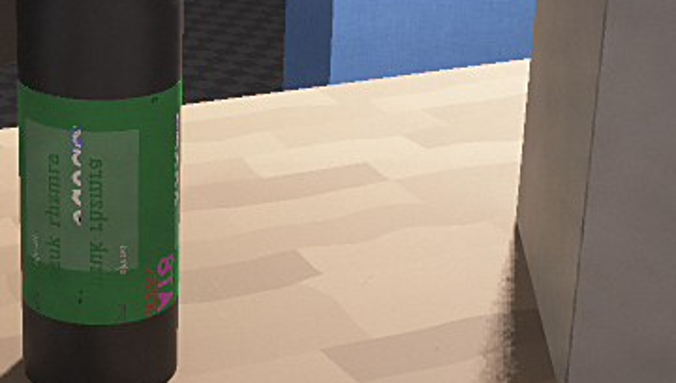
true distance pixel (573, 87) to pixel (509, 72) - 19.3 inches
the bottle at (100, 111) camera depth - 29.2 inches
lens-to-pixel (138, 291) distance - 30.8 inches
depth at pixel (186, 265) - 37.2 inches
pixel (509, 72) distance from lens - 51.7 inches
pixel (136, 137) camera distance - 29.7 inches
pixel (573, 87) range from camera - 32.5 inches
